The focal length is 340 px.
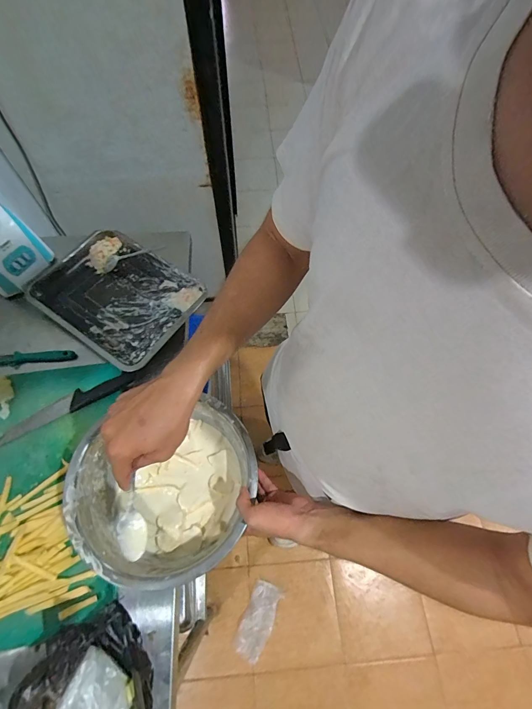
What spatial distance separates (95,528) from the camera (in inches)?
20.17

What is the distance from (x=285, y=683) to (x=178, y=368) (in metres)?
1.257

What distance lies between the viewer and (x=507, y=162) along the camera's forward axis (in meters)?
0.149

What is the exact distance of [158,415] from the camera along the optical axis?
35.9 centimetres

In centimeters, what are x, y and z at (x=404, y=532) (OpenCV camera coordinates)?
(15.9, 20.5, 38.8)

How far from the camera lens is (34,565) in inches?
20.29

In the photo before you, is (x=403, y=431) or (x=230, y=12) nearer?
(x=403, y=431)

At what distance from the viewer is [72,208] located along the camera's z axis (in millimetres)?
1058

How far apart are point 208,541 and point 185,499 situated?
3.05 inches

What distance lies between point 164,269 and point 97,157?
443mm

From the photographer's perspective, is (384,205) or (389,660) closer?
(384,205)

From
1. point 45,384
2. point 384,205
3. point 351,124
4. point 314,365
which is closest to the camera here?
point 384,205

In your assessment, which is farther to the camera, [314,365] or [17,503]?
[17,503]

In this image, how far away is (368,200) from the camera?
0.679 ft

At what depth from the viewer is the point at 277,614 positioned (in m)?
1.157

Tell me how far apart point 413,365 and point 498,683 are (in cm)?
152.8

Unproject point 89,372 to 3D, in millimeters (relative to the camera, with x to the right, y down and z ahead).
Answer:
(-350, 35, 669)

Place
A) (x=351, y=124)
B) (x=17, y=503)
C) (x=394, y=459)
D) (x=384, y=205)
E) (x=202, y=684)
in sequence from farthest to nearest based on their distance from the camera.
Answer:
1. (x=202, y=684)
2. (x=17, y=503)
3. (x=394, y=459)
4. (x=351, y=124)
5. (x=384, y=205)

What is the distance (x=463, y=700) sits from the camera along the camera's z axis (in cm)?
107.3

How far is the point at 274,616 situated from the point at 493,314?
1302 mm

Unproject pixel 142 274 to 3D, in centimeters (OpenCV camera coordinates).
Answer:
(-28.7, -18.5, 78.2)

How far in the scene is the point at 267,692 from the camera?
105.7cm

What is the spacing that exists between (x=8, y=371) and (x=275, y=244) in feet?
2.031
